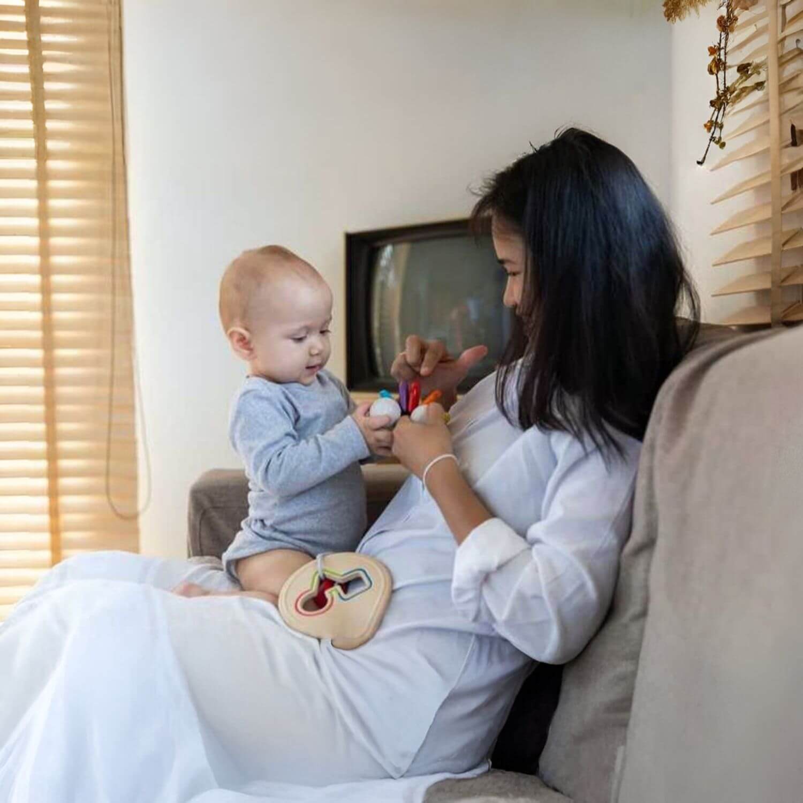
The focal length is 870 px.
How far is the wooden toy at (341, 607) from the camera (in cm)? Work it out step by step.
Edge pixels: (277, 599), (390, 599)
Actual size ≈ 13.4 cm
Size in pixels = 390 − 277 = 113 px
Distance = focal length × actual size / size in pixels = 870 × 13.4 / 113 = 103.2 cm
